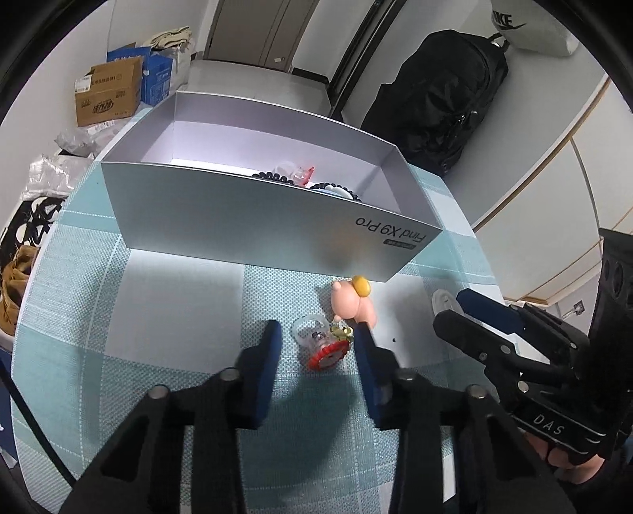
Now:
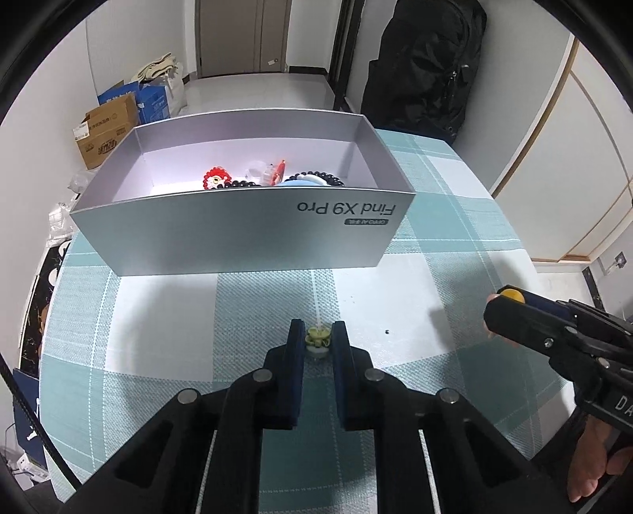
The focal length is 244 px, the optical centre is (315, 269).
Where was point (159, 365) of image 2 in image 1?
[175, 354]
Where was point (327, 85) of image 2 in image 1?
[325, 94]
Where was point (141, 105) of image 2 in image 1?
[146, 72]
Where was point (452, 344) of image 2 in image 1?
[441, 356]
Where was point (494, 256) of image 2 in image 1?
[474, 288]
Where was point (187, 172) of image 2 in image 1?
[213, 152]
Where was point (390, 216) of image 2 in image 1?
[418, 243]
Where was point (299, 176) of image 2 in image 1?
[328, 186]
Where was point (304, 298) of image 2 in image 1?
[327, 301]
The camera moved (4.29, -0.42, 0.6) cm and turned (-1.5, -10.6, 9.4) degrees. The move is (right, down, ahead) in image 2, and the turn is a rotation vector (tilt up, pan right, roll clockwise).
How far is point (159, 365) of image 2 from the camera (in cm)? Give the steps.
Match in image 1: (175, 354)
Lens distortion: too large to triangulate
Depth by eye ≈ 10.4 cm
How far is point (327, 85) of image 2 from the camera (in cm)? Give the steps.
Match in image 1: (325, 94)
Lens distortion: too large to triangulate
Depth by eye ≈ 157.5 cm
